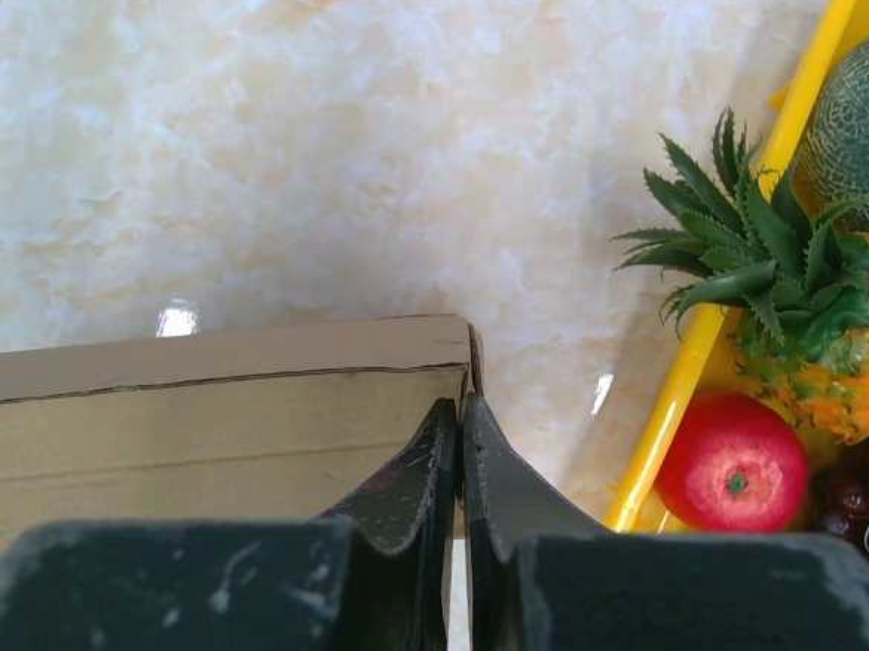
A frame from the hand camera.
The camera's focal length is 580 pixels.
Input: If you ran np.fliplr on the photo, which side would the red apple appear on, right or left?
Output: Left
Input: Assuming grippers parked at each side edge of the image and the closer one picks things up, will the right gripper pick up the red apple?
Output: Yes
